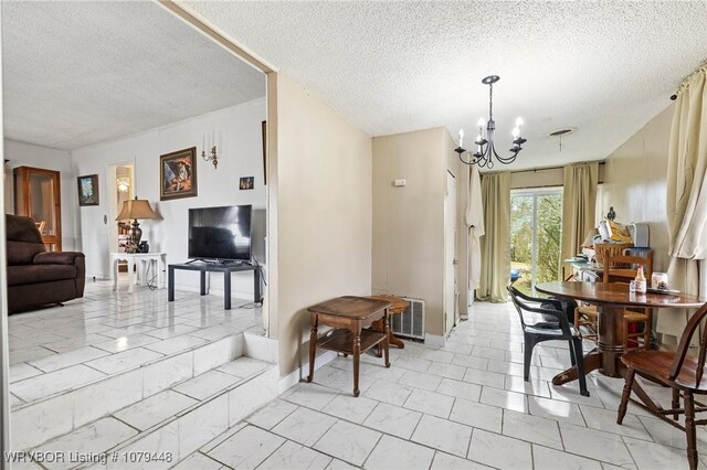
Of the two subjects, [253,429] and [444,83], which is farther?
[444,83]

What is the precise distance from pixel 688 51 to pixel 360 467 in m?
3.39

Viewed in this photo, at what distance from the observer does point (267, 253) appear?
246cm

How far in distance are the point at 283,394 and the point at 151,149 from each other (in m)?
4.07

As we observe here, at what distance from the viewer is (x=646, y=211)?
3.50m

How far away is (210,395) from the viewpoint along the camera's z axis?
198 centimetres

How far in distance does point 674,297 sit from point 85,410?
3.92m

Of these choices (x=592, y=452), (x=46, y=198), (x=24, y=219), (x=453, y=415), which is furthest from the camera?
(x=46, y=198)

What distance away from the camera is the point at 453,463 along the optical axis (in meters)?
1.71

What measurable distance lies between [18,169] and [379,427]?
679cm

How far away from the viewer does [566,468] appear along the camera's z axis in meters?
1.68

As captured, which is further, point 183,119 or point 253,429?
point 183,119

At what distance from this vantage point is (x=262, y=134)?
11.7 ft

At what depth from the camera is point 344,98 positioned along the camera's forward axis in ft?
9.37

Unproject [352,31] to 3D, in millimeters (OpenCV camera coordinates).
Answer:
(-3, -1251, 1910)

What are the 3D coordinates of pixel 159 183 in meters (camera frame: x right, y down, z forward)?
(-2.81, -0.74, 4.50)

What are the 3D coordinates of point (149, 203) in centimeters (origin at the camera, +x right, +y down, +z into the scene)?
(-302, -47, 461)

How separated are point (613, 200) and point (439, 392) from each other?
4290 millimetres

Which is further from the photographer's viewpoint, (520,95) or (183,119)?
(183,119)

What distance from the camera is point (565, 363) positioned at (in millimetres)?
3045

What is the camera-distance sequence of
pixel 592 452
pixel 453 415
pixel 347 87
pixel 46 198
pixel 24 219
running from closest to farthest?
pixel 592 452, pixel 453 415, pixel 347 87, pixel 24 219, pixel 46 198

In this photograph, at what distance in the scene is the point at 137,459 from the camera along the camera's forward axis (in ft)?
5.10

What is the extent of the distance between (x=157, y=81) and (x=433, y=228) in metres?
3.19
